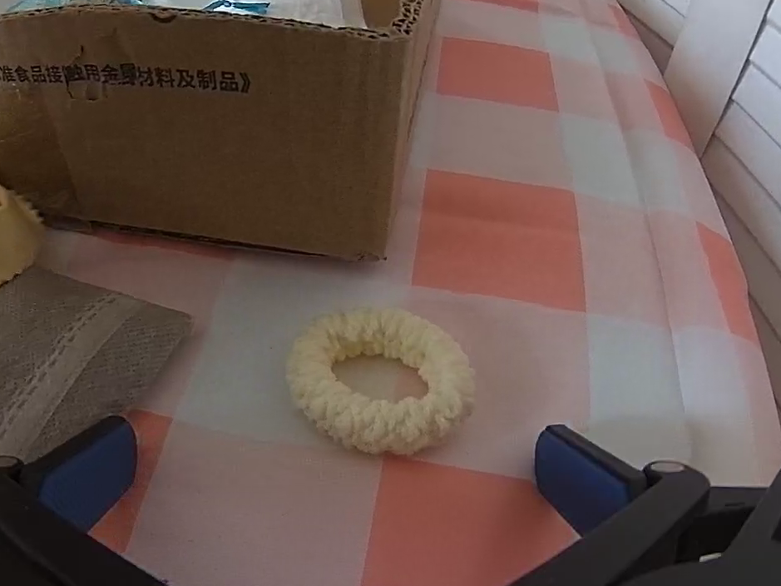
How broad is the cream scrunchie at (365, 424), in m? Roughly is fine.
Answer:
0.05 meters.
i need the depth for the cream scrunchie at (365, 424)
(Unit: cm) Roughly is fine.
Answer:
15 centimeters.
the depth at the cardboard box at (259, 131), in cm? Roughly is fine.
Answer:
15 centimeters.
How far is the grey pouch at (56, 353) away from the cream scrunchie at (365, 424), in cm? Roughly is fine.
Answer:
8 centimeters.
